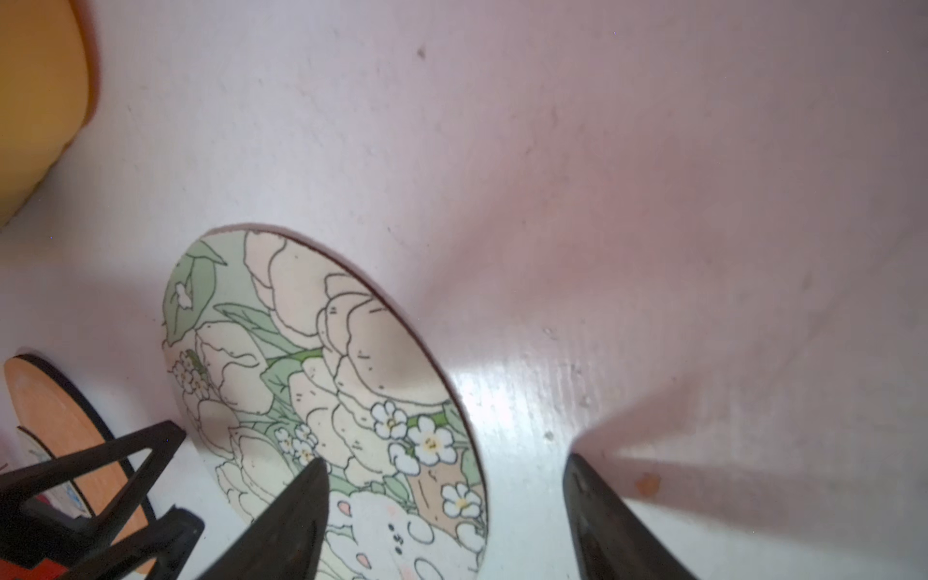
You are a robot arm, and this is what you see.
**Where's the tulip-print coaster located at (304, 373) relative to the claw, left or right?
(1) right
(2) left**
2

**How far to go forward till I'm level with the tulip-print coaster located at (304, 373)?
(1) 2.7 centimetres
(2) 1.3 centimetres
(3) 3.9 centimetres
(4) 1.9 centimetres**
3

